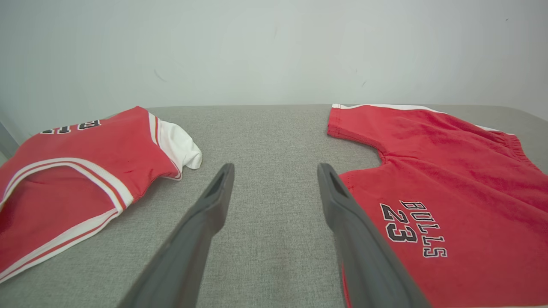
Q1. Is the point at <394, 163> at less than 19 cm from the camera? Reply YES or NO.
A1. NO.

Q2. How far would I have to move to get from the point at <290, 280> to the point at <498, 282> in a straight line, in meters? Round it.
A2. 0.17 m.

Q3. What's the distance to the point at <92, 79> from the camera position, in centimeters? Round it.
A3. 53 cm.

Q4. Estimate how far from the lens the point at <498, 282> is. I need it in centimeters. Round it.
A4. 16 cm.

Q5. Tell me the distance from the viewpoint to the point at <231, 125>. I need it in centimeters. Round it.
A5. 35 cm.

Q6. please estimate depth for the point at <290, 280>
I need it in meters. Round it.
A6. 0.16 m.

